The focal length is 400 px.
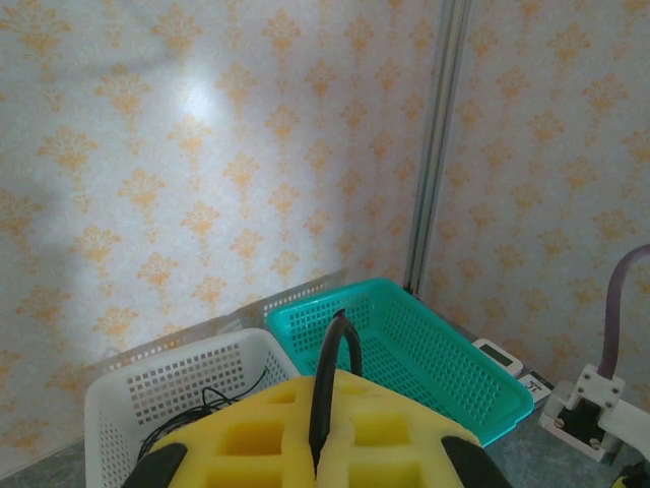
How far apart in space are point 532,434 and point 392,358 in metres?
0.244

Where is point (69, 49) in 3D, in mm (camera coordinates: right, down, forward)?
(-263, -205, 415)

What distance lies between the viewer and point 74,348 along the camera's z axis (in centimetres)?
54.3

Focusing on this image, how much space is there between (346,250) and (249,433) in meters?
0.737

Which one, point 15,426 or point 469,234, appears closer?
point 15,426

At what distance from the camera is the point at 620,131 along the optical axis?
1.875ft

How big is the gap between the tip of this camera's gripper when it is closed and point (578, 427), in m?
0.215

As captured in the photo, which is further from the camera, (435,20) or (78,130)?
(435,20)

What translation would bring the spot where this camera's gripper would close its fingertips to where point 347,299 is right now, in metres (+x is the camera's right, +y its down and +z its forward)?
(0.051, 0.067, 0.655)

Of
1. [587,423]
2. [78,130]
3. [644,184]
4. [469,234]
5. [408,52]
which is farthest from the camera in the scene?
[469,234]

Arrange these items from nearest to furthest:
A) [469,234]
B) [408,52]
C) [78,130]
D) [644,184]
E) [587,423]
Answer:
1. [587,423]
2. [78,130]
3. [644,184]
4. [408,52]
5. [469,234]

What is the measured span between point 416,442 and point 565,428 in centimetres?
22.8

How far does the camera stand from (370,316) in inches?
30.91

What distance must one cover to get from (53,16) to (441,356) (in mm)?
678

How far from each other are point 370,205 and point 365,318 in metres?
0.223

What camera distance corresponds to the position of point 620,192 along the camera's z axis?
0.592 metres

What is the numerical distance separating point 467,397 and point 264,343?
0.328m

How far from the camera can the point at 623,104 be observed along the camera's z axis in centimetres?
56.0

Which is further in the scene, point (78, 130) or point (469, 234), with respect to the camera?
point (469, 234)

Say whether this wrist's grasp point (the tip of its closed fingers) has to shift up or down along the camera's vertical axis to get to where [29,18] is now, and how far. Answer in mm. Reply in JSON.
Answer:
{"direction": "up", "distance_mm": 256}

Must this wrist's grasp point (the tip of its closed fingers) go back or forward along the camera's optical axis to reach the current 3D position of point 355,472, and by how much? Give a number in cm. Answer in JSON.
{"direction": "back", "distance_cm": 3.7}

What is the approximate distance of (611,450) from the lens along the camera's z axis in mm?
222

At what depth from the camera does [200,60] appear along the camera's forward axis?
49.7cm

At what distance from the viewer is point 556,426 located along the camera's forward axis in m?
0.238

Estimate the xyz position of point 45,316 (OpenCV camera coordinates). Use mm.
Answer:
(-350, 91, 504)

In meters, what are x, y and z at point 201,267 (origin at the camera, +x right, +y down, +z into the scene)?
(-0.183, 0.035, 0.618)

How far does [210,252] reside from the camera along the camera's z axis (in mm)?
616
